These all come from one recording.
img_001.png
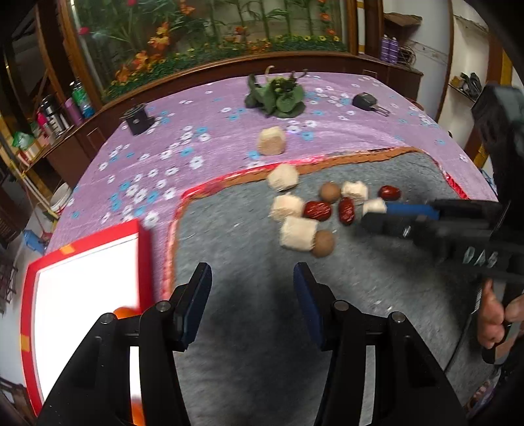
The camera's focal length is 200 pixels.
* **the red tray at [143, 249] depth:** 19 centimetres
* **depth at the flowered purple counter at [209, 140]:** 32 centimetres
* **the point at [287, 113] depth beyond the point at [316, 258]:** 16 centimetres
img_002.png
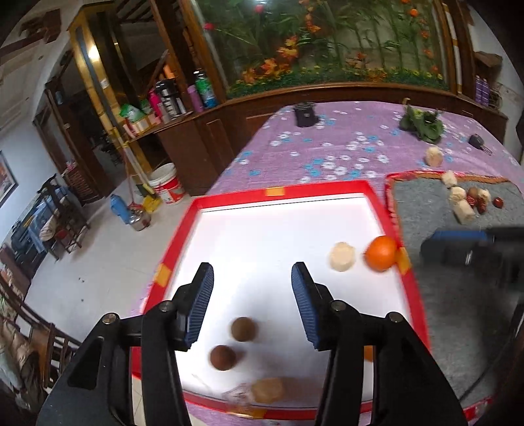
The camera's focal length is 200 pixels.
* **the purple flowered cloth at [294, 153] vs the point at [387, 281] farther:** the purple flowered cloth at [294, 153]
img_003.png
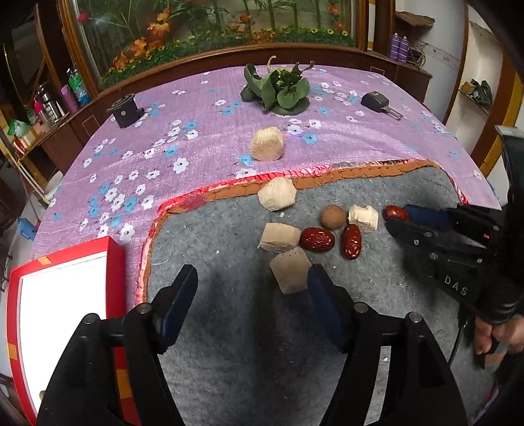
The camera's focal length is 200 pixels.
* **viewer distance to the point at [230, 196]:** 19 centimetres
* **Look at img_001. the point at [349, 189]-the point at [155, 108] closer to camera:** the point at [349, 189]
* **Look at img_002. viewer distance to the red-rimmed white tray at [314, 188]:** 27 centimetres
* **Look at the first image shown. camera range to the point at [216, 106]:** 42 centimetres
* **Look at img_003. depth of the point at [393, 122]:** 27 centimetres
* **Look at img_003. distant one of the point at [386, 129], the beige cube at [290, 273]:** the point at [386, 129]
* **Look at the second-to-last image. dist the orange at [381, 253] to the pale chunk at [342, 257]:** 4 centimetres
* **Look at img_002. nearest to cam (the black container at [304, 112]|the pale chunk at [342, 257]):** the pale chunk
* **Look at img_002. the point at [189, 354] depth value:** 16 centimetres
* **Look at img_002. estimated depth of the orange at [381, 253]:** 16 centimetres
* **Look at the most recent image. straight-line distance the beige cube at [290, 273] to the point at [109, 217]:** 23 centimetres
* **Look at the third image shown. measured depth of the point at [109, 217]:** 21 centimetres
